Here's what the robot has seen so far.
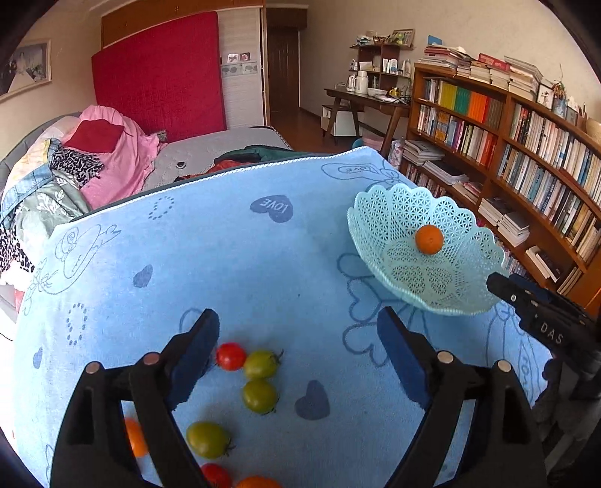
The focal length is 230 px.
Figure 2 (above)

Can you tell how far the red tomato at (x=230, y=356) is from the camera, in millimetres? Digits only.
177
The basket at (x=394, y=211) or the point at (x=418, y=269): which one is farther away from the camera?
basket at (x=394, y=211)
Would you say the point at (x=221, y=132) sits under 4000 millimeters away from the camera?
Yep
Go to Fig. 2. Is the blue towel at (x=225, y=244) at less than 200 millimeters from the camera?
Nope
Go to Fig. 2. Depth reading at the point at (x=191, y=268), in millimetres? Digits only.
265
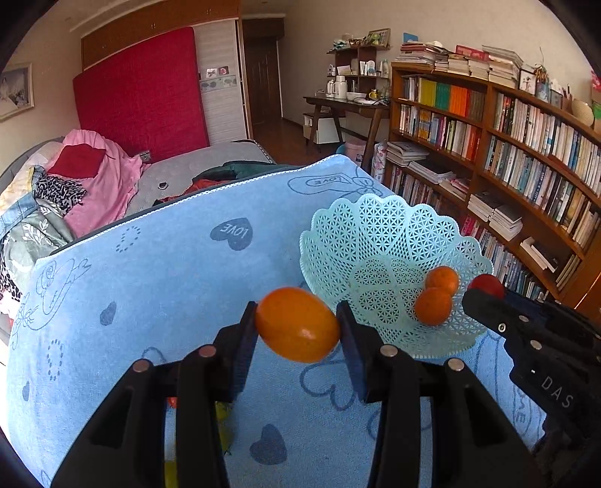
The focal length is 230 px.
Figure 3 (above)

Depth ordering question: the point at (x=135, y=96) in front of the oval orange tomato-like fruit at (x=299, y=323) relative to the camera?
Nope
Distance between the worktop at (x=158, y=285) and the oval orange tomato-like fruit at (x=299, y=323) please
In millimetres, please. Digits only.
240
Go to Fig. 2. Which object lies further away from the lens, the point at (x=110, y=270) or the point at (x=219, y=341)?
point at (x=110, y=270)
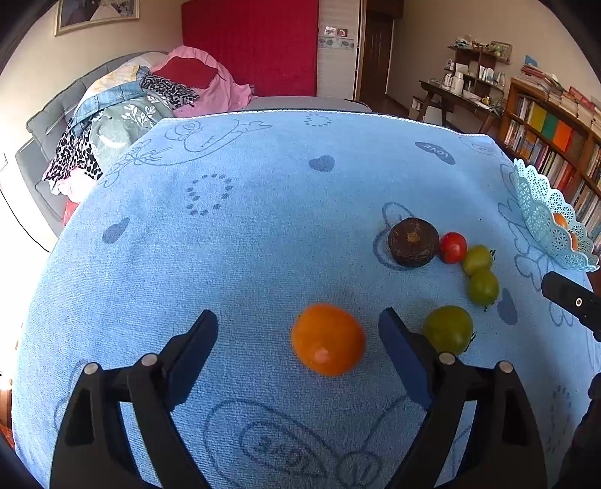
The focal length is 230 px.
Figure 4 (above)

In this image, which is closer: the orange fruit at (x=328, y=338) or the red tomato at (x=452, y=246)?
orange fruit
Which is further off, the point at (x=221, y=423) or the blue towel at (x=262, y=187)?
blue towel at (x=262, y=187)
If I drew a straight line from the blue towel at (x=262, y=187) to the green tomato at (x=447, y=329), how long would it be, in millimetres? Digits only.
196
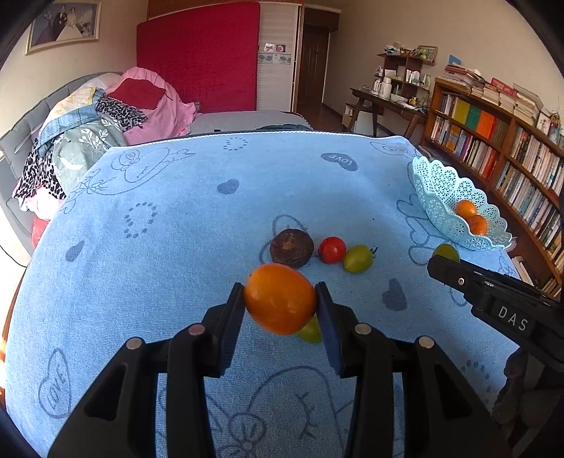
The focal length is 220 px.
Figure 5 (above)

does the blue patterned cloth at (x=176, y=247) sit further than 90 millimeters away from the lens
Yep
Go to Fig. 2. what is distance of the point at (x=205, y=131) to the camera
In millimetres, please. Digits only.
2514
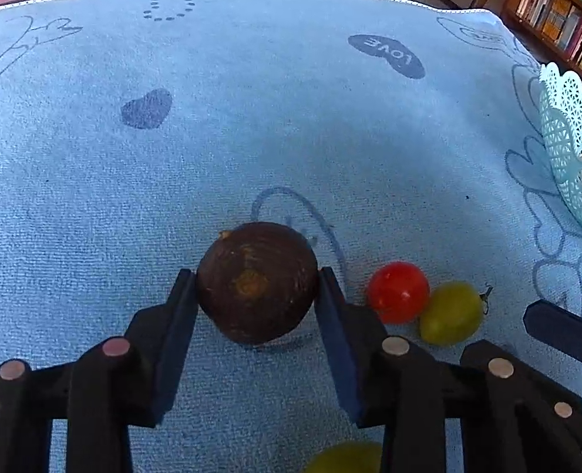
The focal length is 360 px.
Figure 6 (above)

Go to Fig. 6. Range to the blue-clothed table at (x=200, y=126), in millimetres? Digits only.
193
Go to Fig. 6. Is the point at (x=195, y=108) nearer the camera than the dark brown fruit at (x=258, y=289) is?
Nope
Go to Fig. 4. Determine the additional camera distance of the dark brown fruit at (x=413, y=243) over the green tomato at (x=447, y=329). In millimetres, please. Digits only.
49
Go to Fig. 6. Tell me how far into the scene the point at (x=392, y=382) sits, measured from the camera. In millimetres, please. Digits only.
76
